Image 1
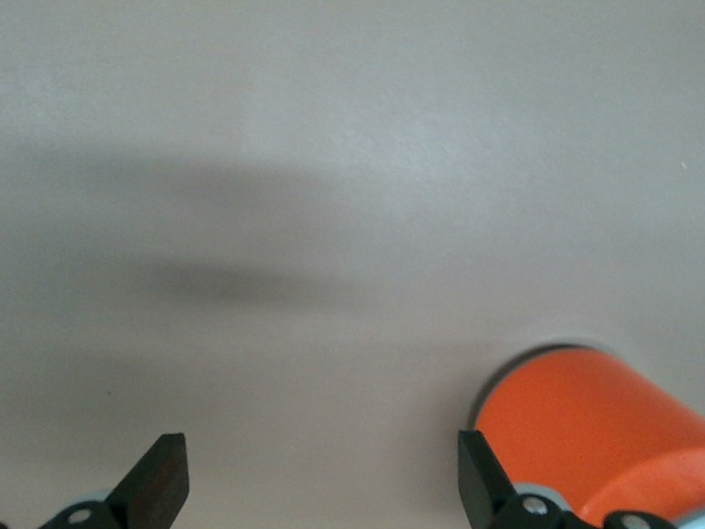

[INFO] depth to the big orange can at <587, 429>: 31.8 cm
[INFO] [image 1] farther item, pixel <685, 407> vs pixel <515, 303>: pixel <515, 303>
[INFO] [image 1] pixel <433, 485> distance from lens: 45.9 cm
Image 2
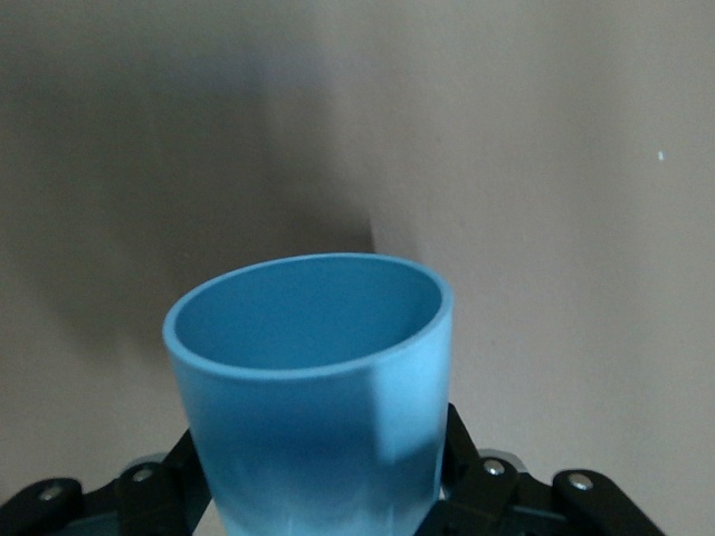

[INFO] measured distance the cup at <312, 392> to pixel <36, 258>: 12.9 cm
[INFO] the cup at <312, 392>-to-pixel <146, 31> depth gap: 6.8 cm
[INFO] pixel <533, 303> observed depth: 18.1 cm
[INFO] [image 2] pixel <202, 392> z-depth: 9.7 cm
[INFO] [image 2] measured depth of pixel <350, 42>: 16.8 cm
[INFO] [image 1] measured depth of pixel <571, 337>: 43.2 cm
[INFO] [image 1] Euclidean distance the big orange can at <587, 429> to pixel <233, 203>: 32.0 cm
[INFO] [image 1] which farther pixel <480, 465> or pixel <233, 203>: pixel <233, 203>
